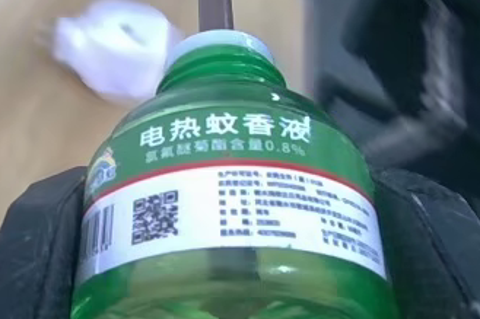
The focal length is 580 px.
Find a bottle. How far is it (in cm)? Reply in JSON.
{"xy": [229, 265], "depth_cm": 6.2}
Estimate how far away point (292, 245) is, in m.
0.063
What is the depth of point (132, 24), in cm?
37.5
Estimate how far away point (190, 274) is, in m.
0.062
